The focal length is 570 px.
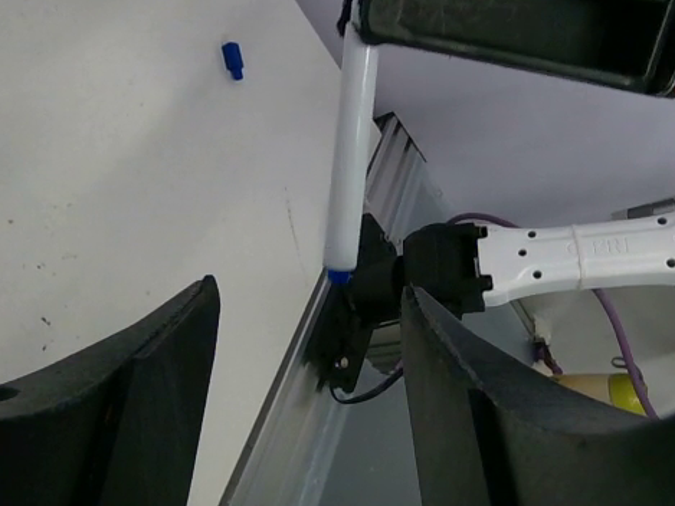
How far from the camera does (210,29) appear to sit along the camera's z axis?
1.671 ft

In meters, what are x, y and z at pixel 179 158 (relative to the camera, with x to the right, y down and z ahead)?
(-0.127, -0.076, 0.448)

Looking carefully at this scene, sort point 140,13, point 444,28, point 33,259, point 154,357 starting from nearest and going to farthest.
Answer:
point 154,357 → point 444,28 → point 33,259 → point 140,13

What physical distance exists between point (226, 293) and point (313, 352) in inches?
4.17

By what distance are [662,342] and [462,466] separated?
44.46 inches

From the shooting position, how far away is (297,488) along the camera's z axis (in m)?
0.477

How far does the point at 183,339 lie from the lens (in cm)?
11.2

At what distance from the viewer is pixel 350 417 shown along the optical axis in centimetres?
55.3

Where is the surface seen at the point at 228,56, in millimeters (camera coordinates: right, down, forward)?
(-101, -182, 512)

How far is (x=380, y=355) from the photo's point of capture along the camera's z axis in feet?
1.992

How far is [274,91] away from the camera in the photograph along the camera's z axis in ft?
1.857

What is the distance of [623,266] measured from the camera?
448 mm

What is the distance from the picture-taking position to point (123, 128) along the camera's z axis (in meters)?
0.411

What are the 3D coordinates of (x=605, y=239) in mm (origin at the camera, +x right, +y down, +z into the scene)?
(217, -11, 457)

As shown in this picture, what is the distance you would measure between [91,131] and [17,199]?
7.6 cm

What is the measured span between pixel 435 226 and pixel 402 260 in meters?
0.056

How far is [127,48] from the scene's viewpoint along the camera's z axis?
16.84 inches

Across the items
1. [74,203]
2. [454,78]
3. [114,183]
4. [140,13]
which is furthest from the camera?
[454,78]

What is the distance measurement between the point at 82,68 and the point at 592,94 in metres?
0.556

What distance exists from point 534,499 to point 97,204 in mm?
377

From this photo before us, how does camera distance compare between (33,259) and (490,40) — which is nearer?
(490,40)

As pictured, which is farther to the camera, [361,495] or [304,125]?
[304,125]

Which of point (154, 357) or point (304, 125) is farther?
point (304, 125)
